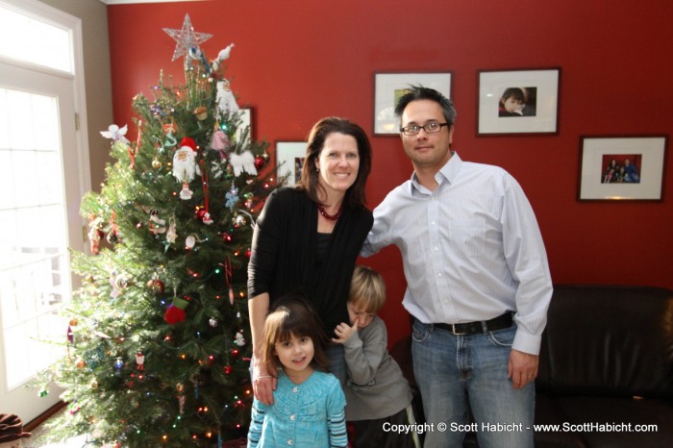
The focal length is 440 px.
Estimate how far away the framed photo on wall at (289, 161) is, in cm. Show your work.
Endpoints: (291, 141), (291, 186)
Physical size ≈ 34.3 cm
Size in pixels = 186 − 141 = 45 px
Depth = focal length × physical size ÷ size in pixels = 440 × 34.3 ÷ 45 = 335.4 cm
